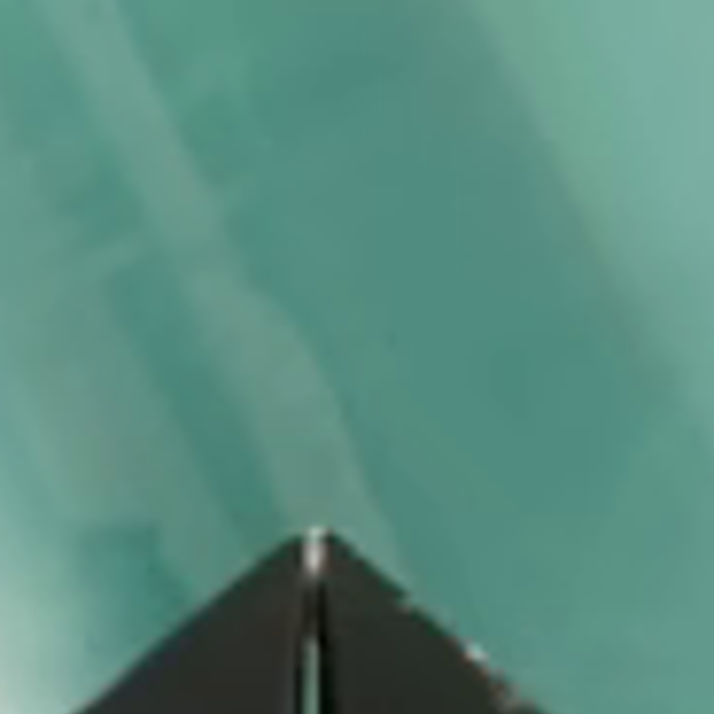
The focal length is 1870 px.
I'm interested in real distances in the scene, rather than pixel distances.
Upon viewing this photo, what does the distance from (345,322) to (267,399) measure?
2.6cm

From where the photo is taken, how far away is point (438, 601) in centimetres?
43.6

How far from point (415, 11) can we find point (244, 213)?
0.066 metres

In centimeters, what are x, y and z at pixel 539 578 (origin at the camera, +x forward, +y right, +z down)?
(43.9, 4.3, 5.2)

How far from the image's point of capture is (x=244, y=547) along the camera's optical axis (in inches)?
17.19

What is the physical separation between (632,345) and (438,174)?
0.204 feet

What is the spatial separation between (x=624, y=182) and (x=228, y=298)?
100 mm

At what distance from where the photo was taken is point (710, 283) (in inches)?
17.66

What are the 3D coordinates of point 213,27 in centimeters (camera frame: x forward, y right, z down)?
(45.8, -3.5, -8.2)

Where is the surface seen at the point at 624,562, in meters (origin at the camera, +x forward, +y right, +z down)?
(0.440, 0.063, 0.048)

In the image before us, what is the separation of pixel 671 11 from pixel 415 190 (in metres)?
0.078

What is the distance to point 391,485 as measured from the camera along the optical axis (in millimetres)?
441

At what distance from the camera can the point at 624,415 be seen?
1.454 feet

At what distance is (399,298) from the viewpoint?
447 millimetres

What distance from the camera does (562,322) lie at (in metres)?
0.446

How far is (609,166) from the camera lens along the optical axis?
453 mm

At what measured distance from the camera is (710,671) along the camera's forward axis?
44.5 cm
